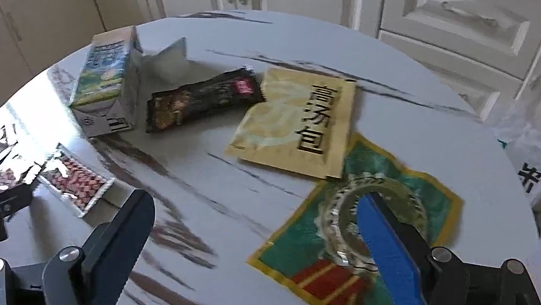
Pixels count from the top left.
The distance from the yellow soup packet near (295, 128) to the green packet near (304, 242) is 8.3 cm.
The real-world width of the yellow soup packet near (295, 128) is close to 7.8 cm.
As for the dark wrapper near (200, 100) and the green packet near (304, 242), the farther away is the dark wrapper.
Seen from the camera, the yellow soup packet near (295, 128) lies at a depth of 20.5 cm.
